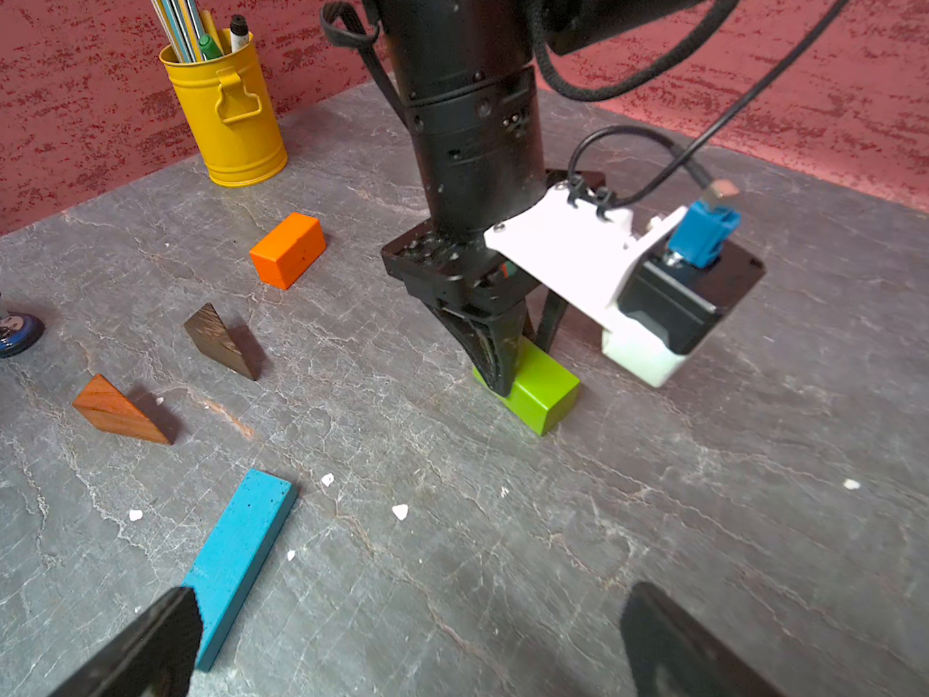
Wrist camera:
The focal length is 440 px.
[INFO] sideways and up-down fingertip shift to the orange block seen at (291, 247) (cm; positive means left and down): [9.7, -0.6]
[INFO] tool tip to the lime-green block seen at (544, 388) (cm): 18.3
[INFO] TCP approach distance the orange block seen at (291, 247) (cm): 30.6
